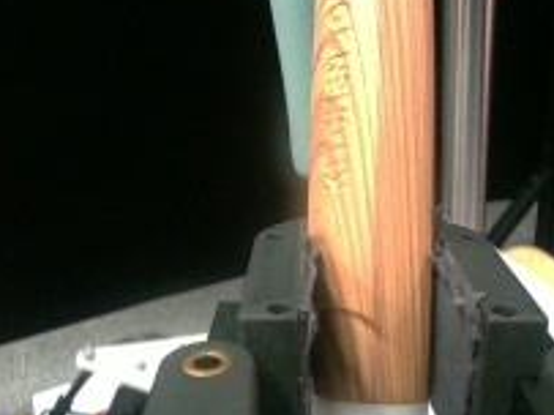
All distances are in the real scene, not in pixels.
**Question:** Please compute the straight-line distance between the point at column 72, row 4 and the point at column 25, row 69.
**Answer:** Best guess: 0.15 metres.

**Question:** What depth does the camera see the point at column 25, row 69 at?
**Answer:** Its depth is about 1.12 metres.

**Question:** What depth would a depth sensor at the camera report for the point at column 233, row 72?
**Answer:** I'd estimate 1.26 metres.

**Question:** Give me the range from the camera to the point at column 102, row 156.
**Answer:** 1.24 metres from the camera.

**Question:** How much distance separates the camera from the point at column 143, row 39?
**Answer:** 1.16 metres or so.

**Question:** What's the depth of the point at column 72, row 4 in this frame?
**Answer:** Its depth is about 1.09 metres.

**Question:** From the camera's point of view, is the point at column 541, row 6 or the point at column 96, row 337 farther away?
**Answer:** The point at column 96, row 337, I'd say.

